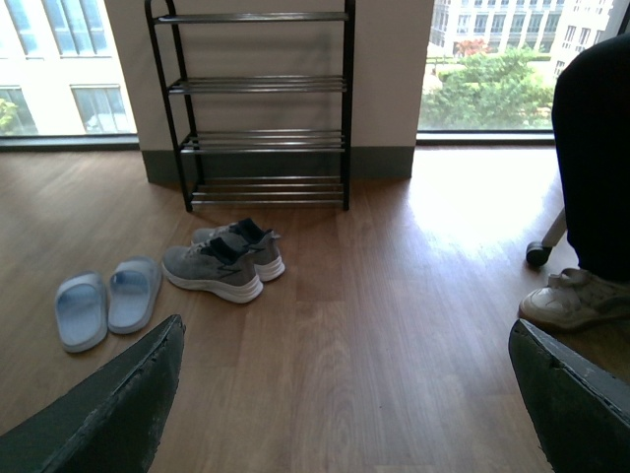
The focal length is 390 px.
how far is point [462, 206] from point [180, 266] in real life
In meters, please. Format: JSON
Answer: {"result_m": 0.872}
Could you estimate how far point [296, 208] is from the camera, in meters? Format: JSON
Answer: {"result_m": 1.240}
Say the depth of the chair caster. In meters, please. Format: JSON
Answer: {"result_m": 0.980}
